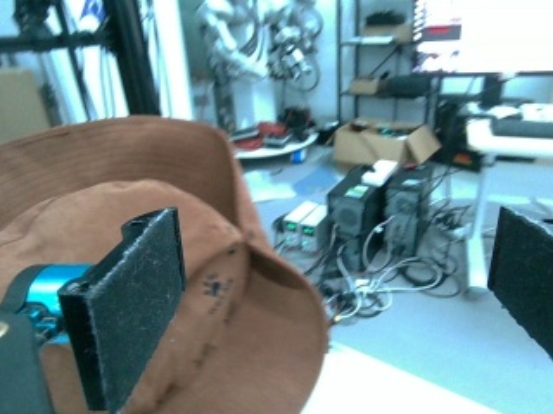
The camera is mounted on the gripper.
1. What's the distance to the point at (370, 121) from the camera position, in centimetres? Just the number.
299
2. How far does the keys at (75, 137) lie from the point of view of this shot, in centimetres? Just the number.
No keys visible.
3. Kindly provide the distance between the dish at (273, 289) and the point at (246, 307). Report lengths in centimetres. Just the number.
No dish in view.
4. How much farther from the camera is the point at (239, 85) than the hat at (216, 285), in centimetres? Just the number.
273
